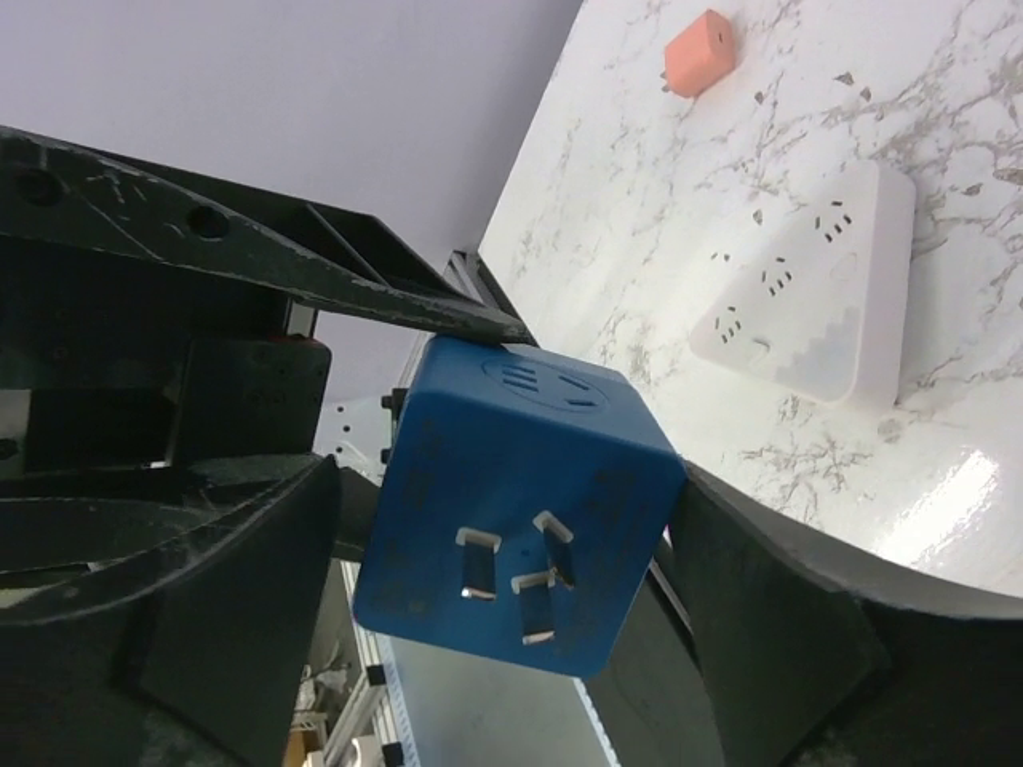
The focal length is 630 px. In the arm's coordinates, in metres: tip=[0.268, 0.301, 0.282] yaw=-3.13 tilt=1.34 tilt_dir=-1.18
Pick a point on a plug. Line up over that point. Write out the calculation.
Plug: at (700, 55)
Where the gripper would land: (989, 506)
Error right in the image ≈ -0.106 m
Error up in the image ≈ 0.320 m
Image right, in the arm's axes = (cos(yaw), sin(yaw)) = (cos(-3.13), sin(-3.13)) = (-1.000, -0.012)
Image up, in the arm's axes = (-sin(yaw), cos(yaw)) = (0.012, -1.000)
Move = error right * image right + error up * image up = -0.106 * (-1.000, -0.012) + 0.320 * (0.012, -1.000) = (0.110, -0.319) m
Goal = tip + move = (0.268, 0.301) + (0.110, -0.319) = (0.378, -0.018) m
Distance to move = sqrt(0.110^2 + (-0.319)^2) = 0.337 m
Lined up before moving (within 0.02 m)? 0.337 >= 0.02, so no
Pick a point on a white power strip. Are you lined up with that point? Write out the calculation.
White power strip: at (808, 320)
Where the gripper would land: (989, 506)
Error right in the image ≈ -0.050 m
Error up in the image ≈ 0.100 m
Image right, in the arm's axes = (cos(yaw), sin(yaw)) = (cos(-3.13), sin(-3.13)) = (-1.000, -0.012)
Image up, in the arm's axes = (-sin(yaw), cos(yaw)) = (0.012, -1.000)
Move = error right * image right + error up * image up = -0.050 * (-1.000, -0.012) + 0.100 * (0.012, -1.000) = (0.051, -0.099) m
Goal = tip + move = (0.268, 0.301) + (0.051, -0.099) = (0.319, 0.202) m
Distance to move = sqrt(0.051^2 + (-0.099)^2) = 0.111 m
Lined up (within 0.02 m)? 0.111 >= 0.02, so no
